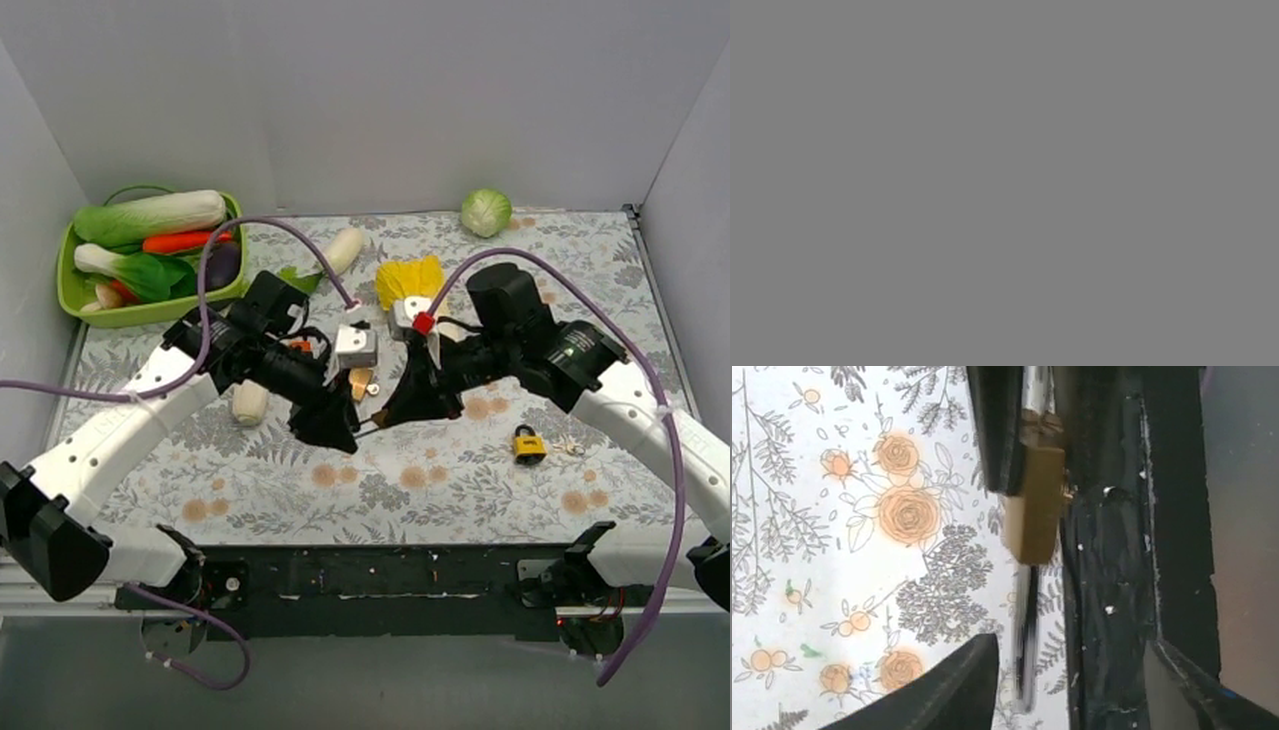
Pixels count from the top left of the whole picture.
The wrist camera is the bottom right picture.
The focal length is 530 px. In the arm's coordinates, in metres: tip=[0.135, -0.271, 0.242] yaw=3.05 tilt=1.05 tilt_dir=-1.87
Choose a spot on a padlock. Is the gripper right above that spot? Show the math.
Padlock: pixel (1035, 507)
Where the gripper would land: (962, 654)
Offset right in the image ≈ -0.022 m, ignoring height (the point only appears right of the landing spot because of the viewpoint)
Offset up in the image ≈ 0.028 m
Image right, in the arm's axes = (cos(yaw), sin(yaw)) = (cos(3.05), sin(3.05)) = (-0.996, 0.091)
Image up, in the arm's axes = (-sin(yaw), cos(yaw)) = (-0.091, -0.996)
Move = offset right × image right + offset up × image up = -0.022 × (-0.996, 0.091) + 0.028 × (-0.091, -0.996) = (0.019, -0.030) m
New position = tip + move = (0.135, -0.271) + (0.019, -0.030) = (0.154, -0.301) m
Distance to move = √(0.019² + (-0.030)²) = 0.036 m
Lined up (within 0.02 m)? 0.036 ≥ 0.02, so no
